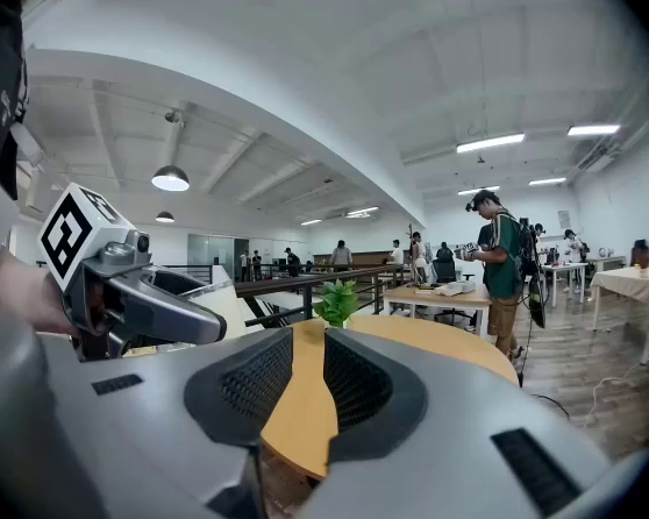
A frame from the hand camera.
From the lens, the spot at pixel x=369, y=402 is about 7 cm away.
From the lens, the spot at pixel x=318, y=281 is about 134 cm away.
From the lens, the spot at pixel x=334, y=190 is about 549 cm away.
From the lens, the spot at pixel x=269, y=243 is about 630 cm away.
From the lens, the spot at pixel x=346, y=183 is about 506 cm away.
From the lens, the spot at pixel x=406, y=116 is about 245 cm away.
